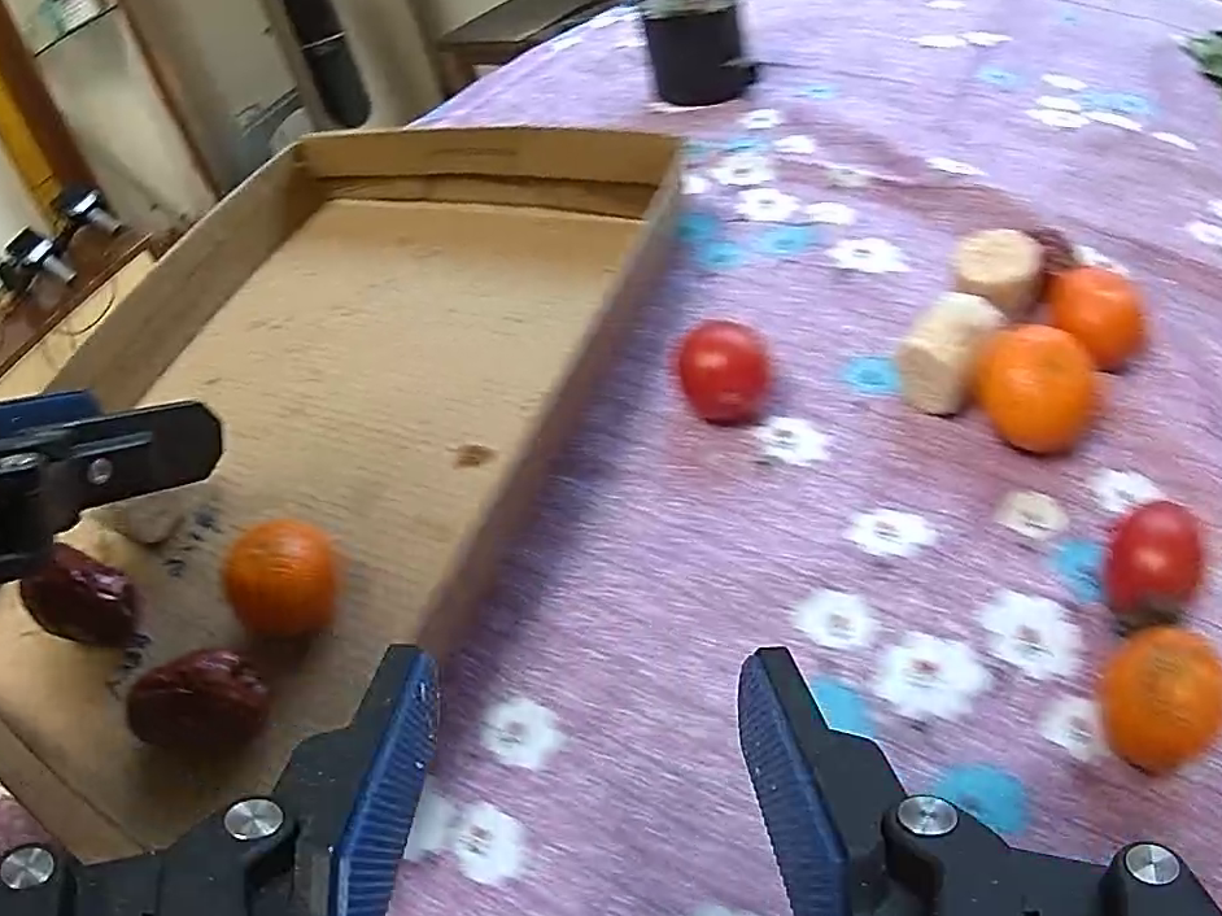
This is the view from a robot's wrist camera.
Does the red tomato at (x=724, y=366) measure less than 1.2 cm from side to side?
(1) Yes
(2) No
(2) No
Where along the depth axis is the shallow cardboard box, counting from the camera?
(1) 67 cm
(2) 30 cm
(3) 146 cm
(2) 30 cm
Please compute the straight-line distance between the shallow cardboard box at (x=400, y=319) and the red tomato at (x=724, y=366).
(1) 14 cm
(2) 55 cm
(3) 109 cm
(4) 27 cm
(1) 14 cm
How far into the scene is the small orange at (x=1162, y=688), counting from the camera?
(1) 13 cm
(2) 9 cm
(1) 13 cm
